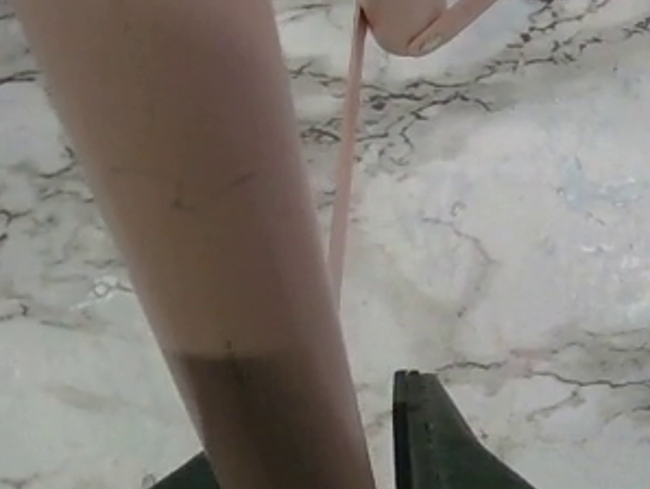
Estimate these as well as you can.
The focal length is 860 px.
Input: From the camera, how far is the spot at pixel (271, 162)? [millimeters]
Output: Somewhere near 63 mm.
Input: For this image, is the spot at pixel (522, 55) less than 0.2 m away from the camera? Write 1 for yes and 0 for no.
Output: 0
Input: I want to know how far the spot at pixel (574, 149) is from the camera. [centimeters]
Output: Roughly 22.9 cm from the viewpoint.
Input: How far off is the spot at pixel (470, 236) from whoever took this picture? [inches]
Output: Its depth is about 9.1 in.
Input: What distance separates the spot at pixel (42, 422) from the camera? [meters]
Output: 0.249 m from the camera.
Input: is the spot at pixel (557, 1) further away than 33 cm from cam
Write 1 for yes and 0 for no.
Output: 0
